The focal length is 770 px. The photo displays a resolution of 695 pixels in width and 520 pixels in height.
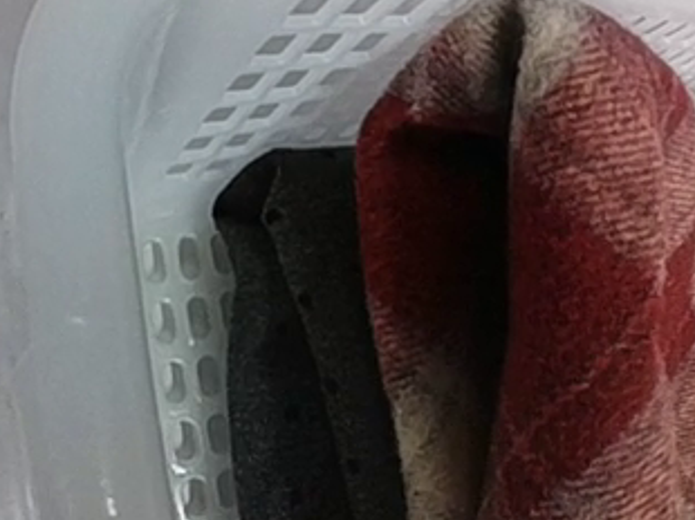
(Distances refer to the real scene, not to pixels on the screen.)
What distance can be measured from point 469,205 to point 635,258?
1.29 inches

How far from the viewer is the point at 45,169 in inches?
3.21

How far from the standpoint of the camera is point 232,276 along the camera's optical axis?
196 mm

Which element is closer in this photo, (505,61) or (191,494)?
(505,61)

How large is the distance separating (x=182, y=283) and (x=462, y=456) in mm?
88

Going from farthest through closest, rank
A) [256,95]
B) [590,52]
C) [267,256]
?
[267,256] → [256,95] → [590,52]

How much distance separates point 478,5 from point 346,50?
0.025 metres

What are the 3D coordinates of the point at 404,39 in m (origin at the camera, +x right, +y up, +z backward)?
(0.011, 0.041, -0.140)

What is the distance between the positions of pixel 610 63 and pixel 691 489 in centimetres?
16.4

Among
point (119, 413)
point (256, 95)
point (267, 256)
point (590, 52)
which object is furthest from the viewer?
point (267, 256)

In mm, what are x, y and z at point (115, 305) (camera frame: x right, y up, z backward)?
(-26, -5, -83)

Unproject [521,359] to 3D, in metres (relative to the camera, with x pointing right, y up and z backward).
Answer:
(0.030, -0.017, -0.130)

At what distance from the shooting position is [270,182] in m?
0.172

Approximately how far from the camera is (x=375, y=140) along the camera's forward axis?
14.0cm

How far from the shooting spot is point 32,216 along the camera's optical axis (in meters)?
0.082

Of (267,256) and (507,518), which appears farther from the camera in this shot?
(267,256)

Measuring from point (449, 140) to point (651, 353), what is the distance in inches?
2.06

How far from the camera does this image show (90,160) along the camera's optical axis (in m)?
0.083

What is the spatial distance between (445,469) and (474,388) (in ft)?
0.052

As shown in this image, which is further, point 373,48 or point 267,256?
point 267,256

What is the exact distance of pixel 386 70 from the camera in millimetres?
151

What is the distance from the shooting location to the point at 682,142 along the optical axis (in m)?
0.175

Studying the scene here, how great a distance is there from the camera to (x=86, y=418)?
81 millimetres
